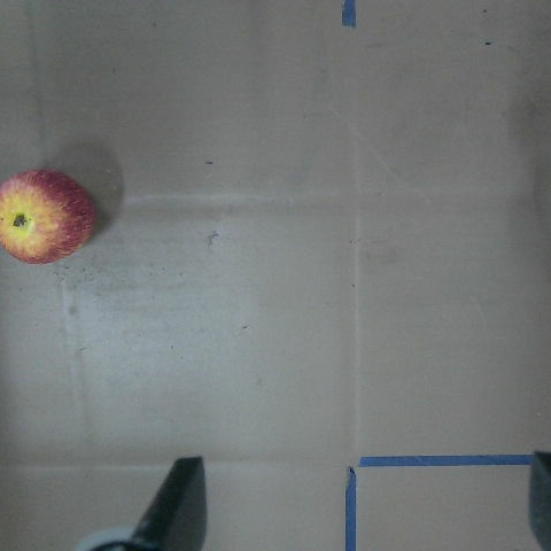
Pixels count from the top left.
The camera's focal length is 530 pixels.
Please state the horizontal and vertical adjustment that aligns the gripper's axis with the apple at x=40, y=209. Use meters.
left by 0.218 m; up by 0.083 m
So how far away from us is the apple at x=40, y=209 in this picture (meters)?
~0.382 m
